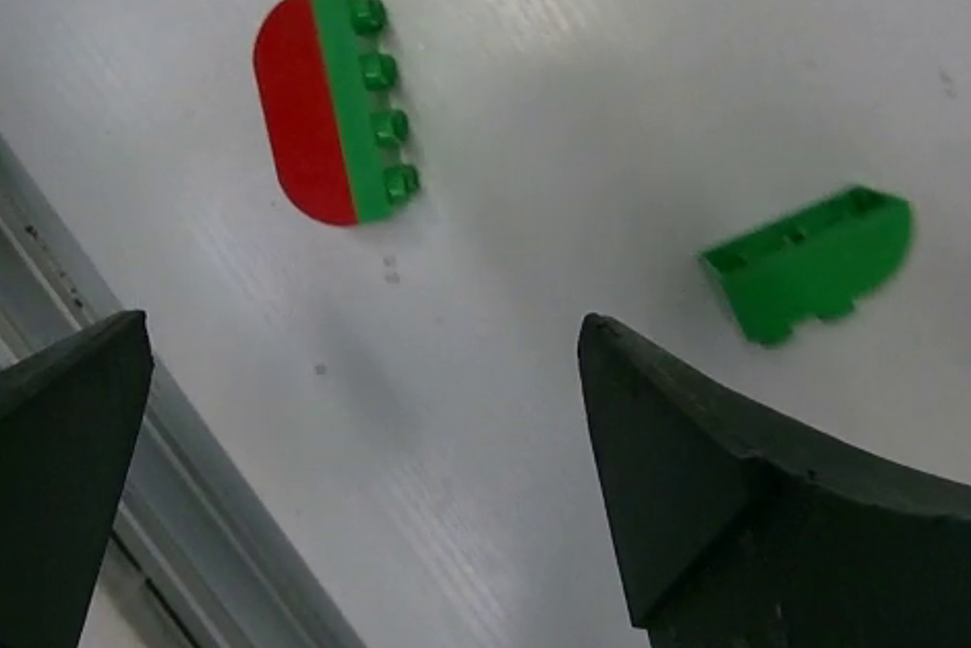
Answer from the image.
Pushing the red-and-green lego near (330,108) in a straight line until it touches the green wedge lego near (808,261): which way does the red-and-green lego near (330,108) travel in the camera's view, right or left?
Right.
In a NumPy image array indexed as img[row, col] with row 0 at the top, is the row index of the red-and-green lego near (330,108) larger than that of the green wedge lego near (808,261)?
No.
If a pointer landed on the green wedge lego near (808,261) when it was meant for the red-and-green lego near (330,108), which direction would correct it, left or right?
Left.
